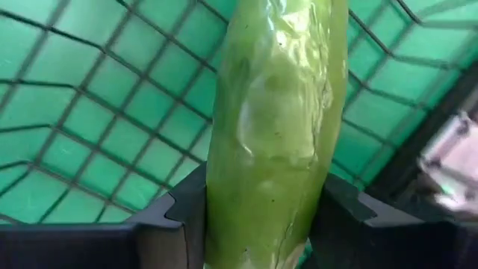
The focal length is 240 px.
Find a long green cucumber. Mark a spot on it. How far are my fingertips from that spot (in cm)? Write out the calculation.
Where the fingertips would meet: pixel (261, 176), depth ≈ 10.9 cm
Long green cucumber: pixel (272, 112), depth ≈ 6.4 cm
Ahead = object depth - fingertip depth = 6.4 - 10.9 = -4.5 cm
Right of the fingertips ≈ -0.1 cm
Down from the fingertips ≈ -2.5 cm
Total distance = sqrt(ahead^2 + right^2 + down^2) = sqrt((-4.5)^2 + (-0.1)^2 + (-2.5)^2) = 5.1 cm
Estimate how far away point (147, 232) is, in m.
0.04
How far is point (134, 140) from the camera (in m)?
0.16
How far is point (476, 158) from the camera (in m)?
0.19
